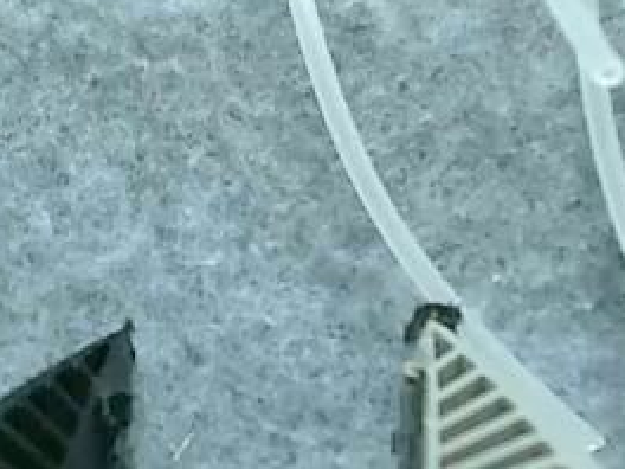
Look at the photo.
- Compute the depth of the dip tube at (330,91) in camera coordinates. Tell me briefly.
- Depth: 139 mm.
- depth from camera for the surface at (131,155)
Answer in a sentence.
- I'd estimate 139 mm.
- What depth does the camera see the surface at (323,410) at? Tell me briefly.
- Approximately 136 mm.
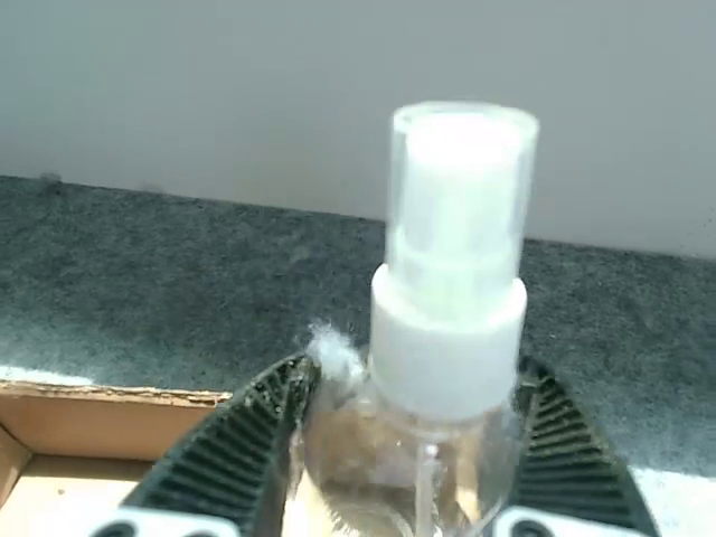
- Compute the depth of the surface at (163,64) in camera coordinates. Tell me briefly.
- Depth: 231 mm.
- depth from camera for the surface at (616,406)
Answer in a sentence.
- I'd estimate 195 mm.
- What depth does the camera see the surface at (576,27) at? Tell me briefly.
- Approximately 190 mm.
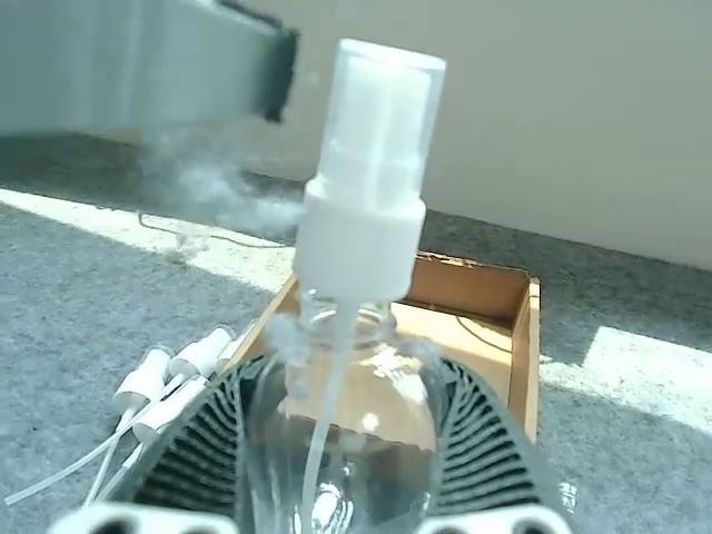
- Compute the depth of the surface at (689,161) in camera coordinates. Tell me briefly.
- Depth: 392 mm.
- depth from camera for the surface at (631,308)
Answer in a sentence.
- I'd estimate 376 mm.
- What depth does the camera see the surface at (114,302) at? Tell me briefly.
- Approximately 357 mm.
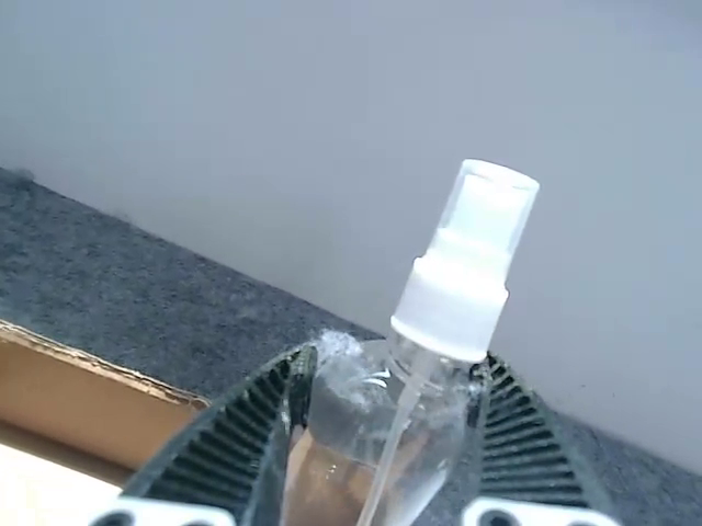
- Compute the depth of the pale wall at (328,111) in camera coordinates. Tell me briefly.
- Depth: 246 mm.
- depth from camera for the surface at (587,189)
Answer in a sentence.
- I'd estimate 238 mm.
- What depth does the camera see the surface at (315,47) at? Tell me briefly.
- Approximately 234 mm.
